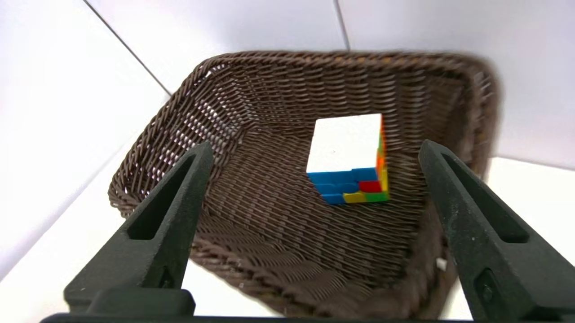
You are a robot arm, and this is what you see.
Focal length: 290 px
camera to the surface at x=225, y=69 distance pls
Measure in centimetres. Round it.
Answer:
approximately 34 centimetres
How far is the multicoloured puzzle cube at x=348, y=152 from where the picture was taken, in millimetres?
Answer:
approximately 230 millimetres
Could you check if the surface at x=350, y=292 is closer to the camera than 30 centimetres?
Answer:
yes
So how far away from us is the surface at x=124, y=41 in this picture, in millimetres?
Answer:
approximately 466 millimetres
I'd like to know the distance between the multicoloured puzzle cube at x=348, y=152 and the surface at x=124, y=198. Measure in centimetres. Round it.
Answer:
approximately 20 centimetres
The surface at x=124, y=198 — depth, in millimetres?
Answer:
approximately 261 millimetres
